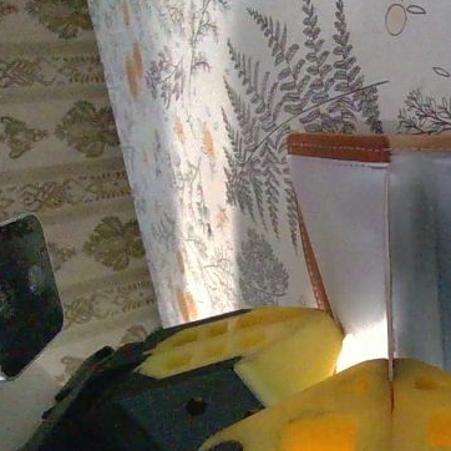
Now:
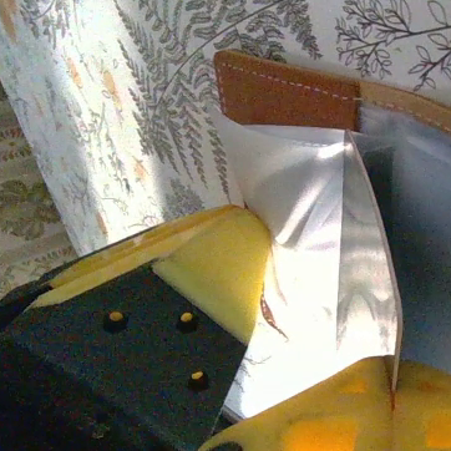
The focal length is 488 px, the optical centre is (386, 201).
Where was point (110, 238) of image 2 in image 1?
[186, 277]
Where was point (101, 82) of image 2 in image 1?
[201, 140]
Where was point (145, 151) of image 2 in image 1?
[229, 201]
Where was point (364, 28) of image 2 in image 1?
[420, 118]
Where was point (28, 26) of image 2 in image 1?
[149, 89]
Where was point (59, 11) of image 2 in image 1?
[177, 80]
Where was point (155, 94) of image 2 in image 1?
[245, 154]
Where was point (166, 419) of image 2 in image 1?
hidden
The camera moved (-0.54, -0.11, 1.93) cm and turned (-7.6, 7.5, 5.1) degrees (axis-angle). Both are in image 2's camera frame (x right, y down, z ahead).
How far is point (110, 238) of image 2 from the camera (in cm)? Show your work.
Same point in image 1: (186, 277)
Lens distortion: small
Corrected for the turn = (186, 277) rotated by (7.6, -7.5, -5.1) degrees = (116, 236)
Shift in x = 116 - 110 = 6 px, too small to triangulate
Depth ≈ 35.8 cm
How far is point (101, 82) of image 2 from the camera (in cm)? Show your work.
Same point in image 1: (201, 140)
Lens distortion: small
Corrected for the turn = (201, 140) rotated by (7.6, -7.5, -5.1) degrees = (110, 88)
Shift in x = 110 - 101 = 9 px, too small to triangulate
Depth ≈ 24.1 cm
